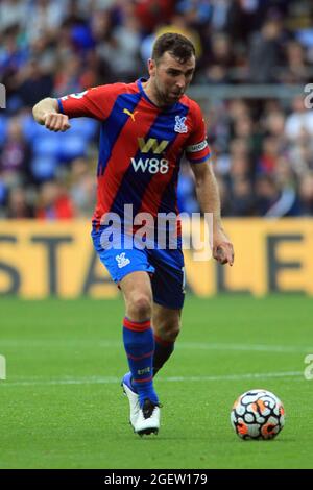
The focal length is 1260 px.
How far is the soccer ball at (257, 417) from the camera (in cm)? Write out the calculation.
Opposite edges: (230, 414), (284, 414)
Physical size ≈ 31.4 cm
Size in the image = 284 - 230 = 54 px
Depth = focal length · physical size / size in the image = 1260 · 31.4 / 54 = 732.7 cm
